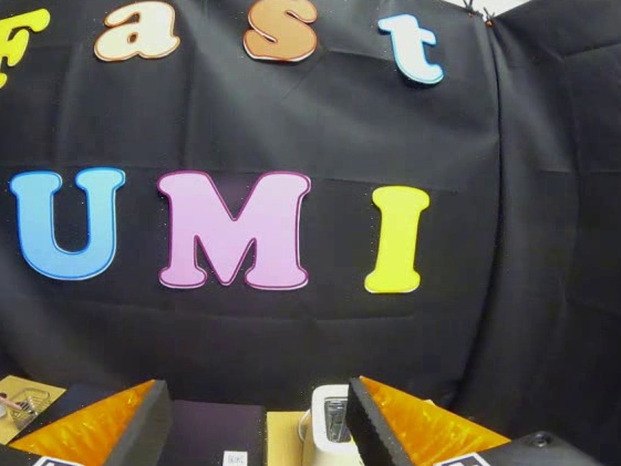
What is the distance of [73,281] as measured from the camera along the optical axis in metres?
0.760

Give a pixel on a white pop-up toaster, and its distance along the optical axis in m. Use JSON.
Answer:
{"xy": [332, 456], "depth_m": 0.402}

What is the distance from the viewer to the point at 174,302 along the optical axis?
0.820 m

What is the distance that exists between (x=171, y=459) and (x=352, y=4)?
128.5cm

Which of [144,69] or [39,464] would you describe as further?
[144,69]

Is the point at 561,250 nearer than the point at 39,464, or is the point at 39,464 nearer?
the point at 39,464

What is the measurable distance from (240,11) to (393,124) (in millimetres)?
562

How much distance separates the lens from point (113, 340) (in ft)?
2.578

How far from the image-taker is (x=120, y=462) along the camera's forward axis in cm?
7.0

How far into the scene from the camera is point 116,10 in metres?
0.734

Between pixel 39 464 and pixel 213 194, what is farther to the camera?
pixel 213 194

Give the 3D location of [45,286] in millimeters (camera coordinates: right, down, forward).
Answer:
(-671, 158, 742)

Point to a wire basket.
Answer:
(28, 403)

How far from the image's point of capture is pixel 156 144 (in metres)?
0.797

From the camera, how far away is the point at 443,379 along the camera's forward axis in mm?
1007

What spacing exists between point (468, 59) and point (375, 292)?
0.910 metres

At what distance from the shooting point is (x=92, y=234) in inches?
30.30

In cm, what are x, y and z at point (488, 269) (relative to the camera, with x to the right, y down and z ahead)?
(55.4, 12.5, 102.1)

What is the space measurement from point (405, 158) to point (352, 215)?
0.774ft
